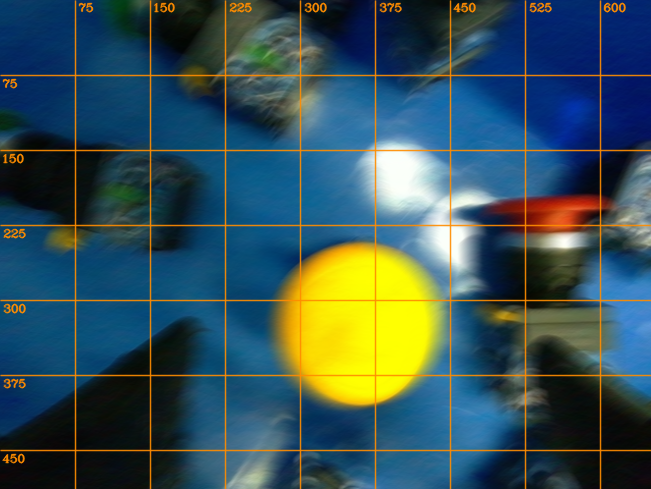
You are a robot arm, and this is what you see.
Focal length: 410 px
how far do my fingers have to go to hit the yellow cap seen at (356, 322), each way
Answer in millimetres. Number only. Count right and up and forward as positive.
[-2, +12, -9]
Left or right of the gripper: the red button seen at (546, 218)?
right
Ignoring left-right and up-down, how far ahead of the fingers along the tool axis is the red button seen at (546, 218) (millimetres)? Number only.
43
